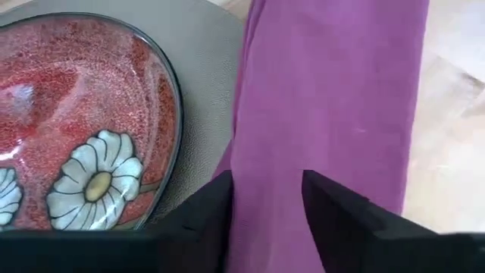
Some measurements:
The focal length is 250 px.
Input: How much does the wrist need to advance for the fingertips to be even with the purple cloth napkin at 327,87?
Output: 7.6 cm
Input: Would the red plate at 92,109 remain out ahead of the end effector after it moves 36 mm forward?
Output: yes
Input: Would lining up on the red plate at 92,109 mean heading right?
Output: no
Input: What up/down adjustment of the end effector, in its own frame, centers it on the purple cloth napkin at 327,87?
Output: 2.9 cm up
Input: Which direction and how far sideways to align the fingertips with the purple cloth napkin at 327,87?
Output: 4.8 cm right
